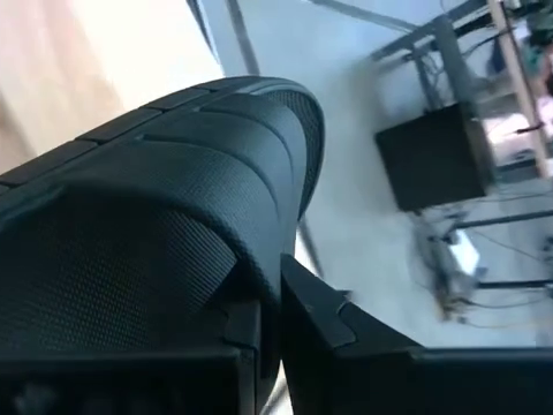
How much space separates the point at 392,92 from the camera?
3.101 meters

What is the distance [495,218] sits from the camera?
10.936ft

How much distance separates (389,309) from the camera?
2508mm

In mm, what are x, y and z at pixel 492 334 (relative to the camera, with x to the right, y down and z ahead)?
(1914, 1135, 3537)

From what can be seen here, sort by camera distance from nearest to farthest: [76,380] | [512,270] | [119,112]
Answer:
[76,380] < [119,112] < [512,270]

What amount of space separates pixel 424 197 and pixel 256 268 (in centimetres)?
267.4

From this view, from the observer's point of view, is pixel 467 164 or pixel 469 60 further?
pixel 469 60

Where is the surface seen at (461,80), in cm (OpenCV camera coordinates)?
(121.0, -83.9, 258.1)

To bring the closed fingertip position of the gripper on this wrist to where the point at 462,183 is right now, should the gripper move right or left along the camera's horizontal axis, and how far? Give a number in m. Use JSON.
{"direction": "right", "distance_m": 1.125}

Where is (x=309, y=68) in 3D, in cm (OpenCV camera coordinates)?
(19.9, -86.4, 235.8)

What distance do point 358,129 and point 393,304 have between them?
3.902 ft

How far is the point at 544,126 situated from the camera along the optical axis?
2395 mm

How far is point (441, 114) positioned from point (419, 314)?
1364 millimetres

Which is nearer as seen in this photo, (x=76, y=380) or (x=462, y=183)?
(x=76, y=380)

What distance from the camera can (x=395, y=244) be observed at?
268.6 centimetres

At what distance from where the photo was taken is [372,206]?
258.3 cm

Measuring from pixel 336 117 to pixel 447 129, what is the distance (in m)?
0.663

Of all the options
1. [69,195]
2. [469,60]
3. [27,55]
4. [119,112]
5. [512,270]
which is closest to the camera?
[69,195]

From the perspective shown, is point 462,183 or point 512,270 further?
point 512,270

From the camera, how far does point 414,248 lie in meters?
2.855

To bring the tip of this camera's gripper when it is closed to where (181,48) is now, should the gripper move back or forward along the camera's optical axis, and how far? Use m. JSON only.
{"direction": "forward", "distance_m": 0.223}

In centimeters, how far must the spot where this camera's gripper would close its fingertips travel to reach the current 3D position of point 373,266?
246.3

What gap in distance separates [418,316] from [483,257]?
102.2cm

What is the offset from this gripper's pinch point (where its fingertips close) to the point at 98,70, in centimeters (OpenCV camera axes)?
(-13.4, -12.1, 16.1)

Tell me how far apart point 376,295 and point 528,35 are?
74.42 inches

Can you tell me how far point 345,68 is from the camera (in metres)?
2.668

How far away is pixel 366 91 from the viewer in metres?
2.817
